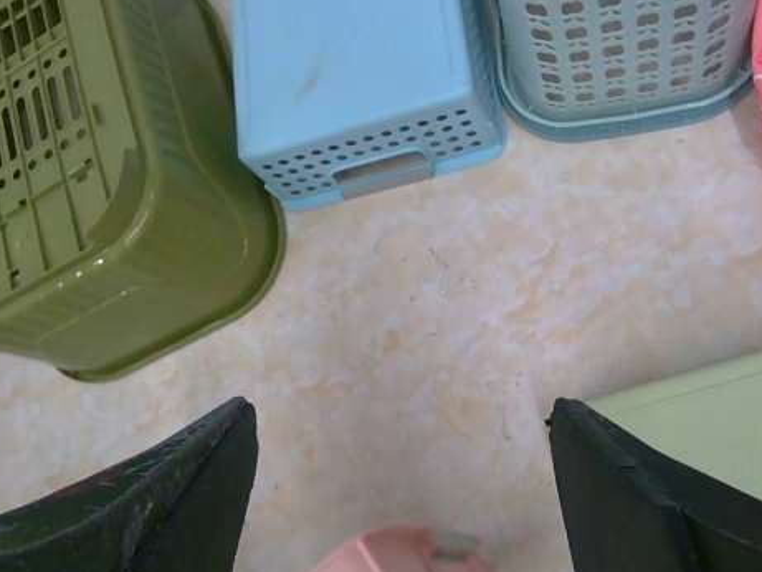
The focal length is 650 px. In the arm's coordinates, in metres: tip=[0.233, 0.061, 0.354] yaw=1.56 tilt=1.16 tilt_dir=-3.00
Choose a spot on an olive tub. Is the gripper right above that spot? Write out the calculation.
Olive tub: pixel (60, 169)
Spot straight below the gripper: (570, 470)
Error right in the image ≈ -0.336 m
Error up in the image ≈ 0.211 m
Image right, in the arm's axes = (cos(yaw), sin(yaw)) = (cos(1.56), sin(1.56)) = (0.011, 1.000)
Image up, in the arm's axes = (-sin(yaw), cos(yaw)) = (-1.000, 0.011)
Move = error right * image right + error up * image up = -0.336 * (0.011, 1.000) + 0.211 * (-1.000, 0.011) = (-0.215, -0.334) m
Target = tip + move = (0.233, 0.061) + (-0.215, -0.334) = (0.018, -0.273) m
Length of the move = sqrt((-0.215)^2 + (-0.334)^2) = 0.397 m
Lined up (within 0.02 m)? 0.397 >= 0.02, so no
